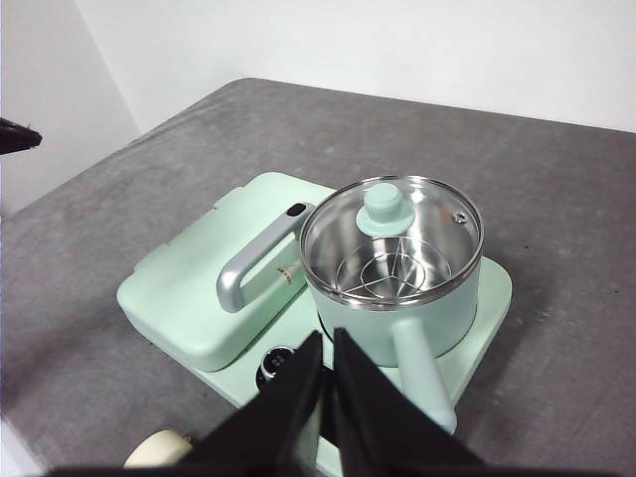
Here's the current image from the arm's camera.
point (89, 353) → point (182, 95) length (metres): 0.970
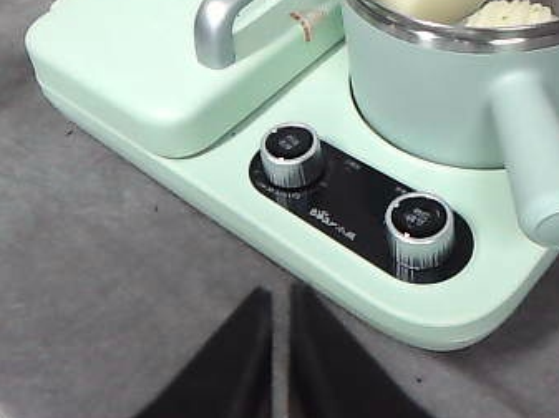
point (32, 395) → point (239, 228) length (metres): 0.142
